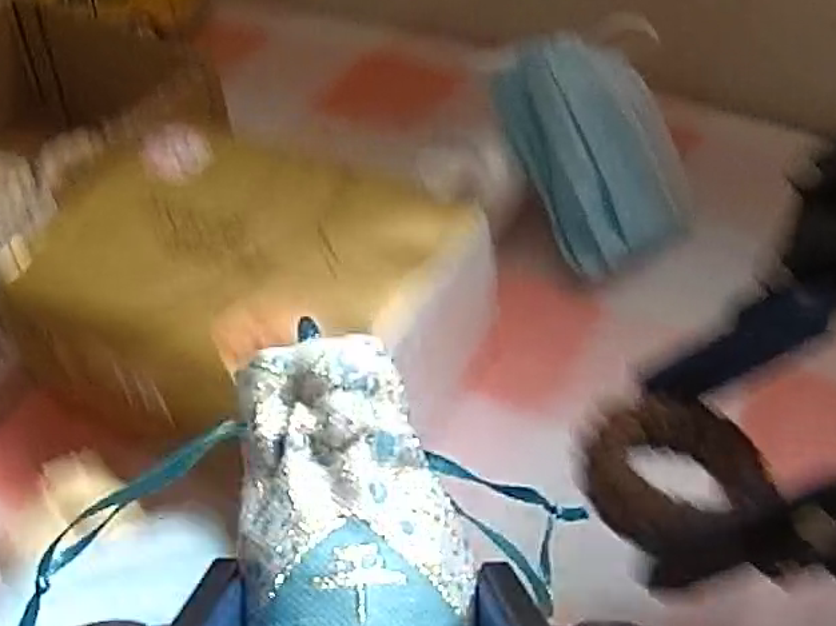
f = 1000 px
Prompt: How long is the blue face mask near (578, 111) from one end to the other? In cm, please. No need to be exact.
Response: 8

Prompt: I'd like the distance from the camera to the brown hair scrunchie near (645, 514). In cm, please. No need to be exact.
Response: 22

